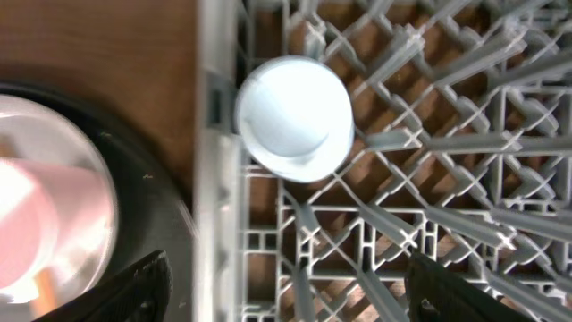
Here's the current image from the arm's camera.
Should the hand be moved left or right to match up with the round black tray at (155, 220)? Looks like left.
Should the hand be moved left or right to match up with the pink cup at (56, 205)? Looks like left.
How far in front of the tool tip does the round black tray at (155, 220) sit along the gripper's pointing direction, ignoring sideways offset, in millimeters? Approximately 129 mm.
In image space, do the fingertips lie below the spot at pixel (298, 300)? No.
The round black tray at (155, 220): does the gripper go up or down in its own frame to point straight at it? You'd move down.
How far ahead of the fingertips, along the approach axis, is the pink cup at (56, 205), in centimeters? That'd be 7 cm.
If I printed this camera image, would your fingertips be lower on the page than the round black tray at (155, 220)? Yes.
